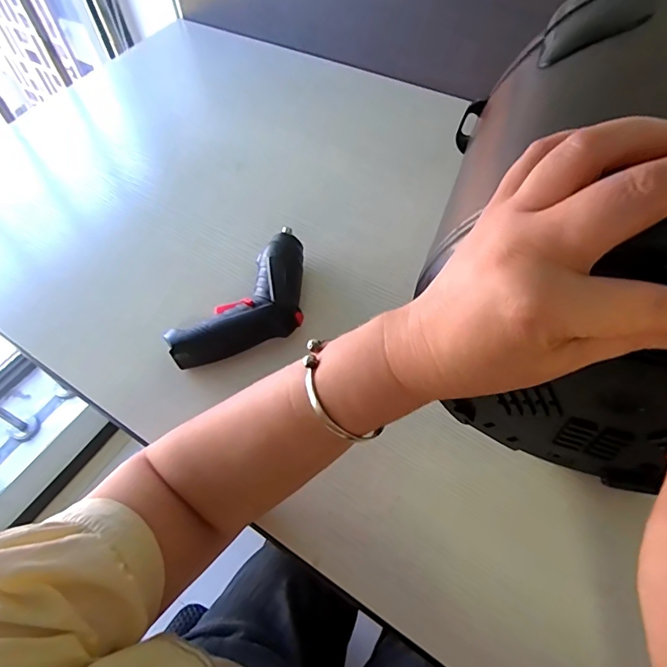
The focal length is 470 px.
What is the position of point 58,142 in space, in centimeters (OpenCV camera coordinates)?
(-50.4, -35.0, 84.7)

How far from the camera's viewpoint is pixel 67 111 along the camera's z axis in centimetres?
83.6

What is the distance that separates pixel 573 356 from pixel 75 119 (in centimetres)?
97.3

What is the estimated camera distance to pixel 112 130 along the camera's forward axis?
0.91 meters

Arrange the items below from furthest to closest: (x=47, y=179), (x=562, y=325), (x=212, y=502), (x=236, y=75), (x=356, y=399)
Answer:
(x=236, y=75) → (x=47, y=179) → (x=212, y=502) → (x=356, y=399) → (x=562, y=325)

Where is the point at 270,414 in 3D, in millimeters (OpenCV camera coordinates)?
(-36, 46, 263)

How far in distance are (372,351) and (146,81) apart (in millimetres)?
885

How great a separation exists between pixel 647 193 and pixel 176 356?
1.208 ft

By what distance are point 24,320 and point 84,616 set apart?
0.84m

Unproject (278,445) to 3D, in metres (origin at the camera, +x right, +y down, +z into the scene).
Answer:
(-0.032, 0.066, 0.272)

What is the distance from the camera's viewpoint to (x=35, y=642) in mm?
197

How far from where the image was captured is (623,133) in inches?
6.14

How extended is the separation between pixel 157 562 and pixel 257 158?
100.7 cm

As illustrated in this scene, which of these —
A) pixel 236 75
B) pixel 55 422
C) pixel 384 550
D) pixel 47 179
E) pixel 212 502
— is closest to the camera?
pixel 212 502

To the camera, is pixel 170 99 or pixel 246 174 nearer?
pixel 170 99

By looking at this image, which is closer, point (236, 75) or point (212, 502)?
point (212, 502)

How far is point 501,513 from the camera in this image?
34.6cm

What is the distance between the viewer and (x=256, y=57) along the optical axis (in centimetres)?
96.9

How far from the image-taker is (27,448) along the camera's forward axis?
1.06 m

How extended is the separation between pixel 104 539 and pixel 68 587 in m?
0.03

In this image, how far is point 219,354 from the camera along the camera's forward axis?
0.43 metres

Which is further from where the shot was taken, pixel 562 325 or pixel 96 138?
pixel 96 138

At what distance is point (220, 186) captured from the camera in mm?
1090
